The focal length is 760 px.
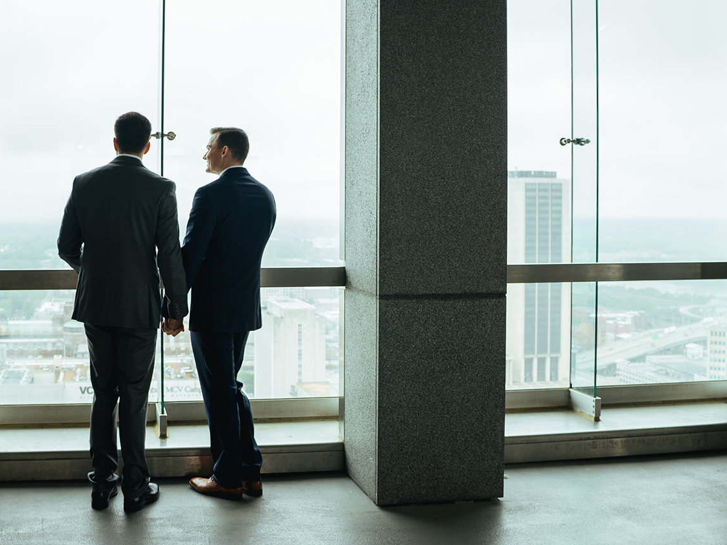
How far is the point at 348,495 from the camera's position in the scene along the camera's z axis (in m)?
3.39

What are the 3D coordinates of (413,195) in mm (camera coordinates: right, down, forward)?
(214, -329, 3264)

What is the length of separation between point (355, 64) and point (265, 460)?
1.90 m

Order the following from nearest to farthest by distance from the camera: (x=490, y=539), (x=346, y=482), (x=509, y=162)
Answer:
(x=490, y=539) < (x=346, y=482) < (x=509, y=162)

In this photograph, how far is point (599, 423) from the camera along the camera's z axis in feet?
13.4

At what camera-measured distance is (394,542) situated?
2899mm

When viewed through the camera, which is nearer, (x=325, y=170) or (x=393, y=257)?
(x=393, y=257)

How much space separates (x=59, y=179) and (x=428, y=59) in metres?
1.86

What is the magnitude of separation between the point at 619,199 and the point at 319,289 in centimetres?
182

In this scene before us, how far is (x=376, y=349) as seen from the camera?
3.26m

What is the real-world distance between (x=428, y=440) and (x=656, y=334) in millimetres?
1860

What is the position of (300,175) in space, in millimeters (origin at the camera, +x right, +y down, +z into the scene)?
(-322, -494, 3867)

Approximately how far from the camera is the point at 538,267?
3.83 meters

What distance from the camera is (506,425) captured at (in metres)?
4.04

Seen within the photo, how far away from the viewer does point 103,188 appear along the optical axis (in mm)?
3092

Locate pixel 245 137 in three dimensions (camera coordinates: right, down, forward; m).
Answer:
(-0.53, -0.61, 3.44)

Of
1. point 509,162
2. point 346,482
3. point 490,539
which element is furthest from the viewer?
point 509,162

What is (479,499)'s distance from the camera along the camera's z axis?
3.38 m

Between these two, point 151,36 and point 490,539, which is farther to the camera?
point 151,36

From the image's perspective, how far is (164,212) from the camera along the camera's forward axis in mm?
3155

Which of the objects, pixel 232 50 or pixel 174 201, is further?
pixel 232 50

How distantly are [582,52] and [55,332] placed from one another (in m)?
3.13

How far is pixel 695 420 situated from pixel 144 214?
10.2 feet
